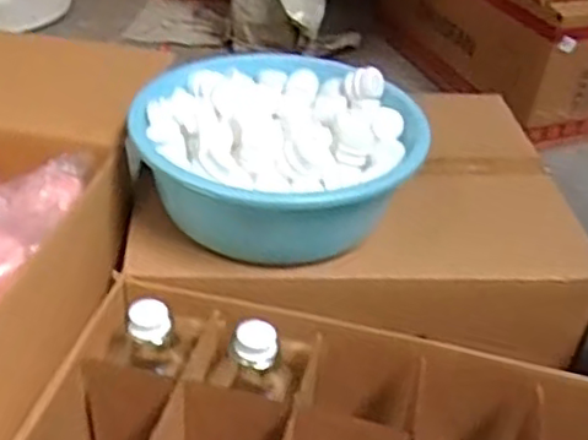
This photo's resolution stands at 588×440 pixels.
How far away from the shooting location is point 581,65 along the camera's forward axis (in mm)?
1648

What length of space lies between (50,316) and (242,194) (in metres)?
0.26

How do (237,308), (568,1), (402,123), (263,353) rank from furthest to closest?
(568,1) → (402,123) → (237,308) → (263,353)

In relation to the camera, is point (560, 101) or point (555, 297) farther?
point (560, 101)

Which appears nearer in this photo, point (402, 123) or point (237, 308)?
point (237, 308)

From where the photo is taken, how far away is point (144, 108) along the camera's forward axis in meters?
0.97

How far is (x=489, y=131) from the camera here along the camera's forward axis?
1268 mm

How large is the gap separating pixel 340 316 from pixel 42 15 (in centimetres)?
158.4

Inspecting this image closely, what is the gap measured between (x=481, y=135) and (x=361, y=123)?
1.048 feet

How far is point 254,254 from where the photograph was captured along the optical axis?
0.97 meters

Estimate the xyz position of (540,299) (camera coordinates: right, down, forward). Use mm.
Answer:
(309, 100, 991)

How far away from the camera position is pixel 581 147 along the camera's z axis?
1.77 m

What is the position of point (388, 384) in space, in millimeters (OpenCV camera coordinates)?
(112, 195, 928)

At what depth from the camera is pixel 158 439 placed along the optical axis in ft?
2.41

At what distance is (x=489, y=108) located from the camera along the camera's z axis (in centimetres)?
131.5

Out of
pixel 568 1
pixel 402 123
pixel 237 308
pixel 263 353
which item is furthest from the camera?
pixel 568 1

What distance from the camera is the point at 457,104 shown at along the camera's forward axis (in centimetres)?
134.9

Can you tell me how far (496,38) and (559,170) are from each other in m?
0.31

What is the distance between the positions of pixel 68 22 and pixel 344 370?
1586 millimetres

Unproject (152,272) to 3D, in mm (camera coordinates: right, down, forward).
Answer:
(-172, 64, 943)

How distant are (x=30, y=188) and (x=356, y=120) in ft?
1.39

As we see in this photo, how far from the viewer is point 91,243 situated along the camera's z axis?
86.7 centimetres
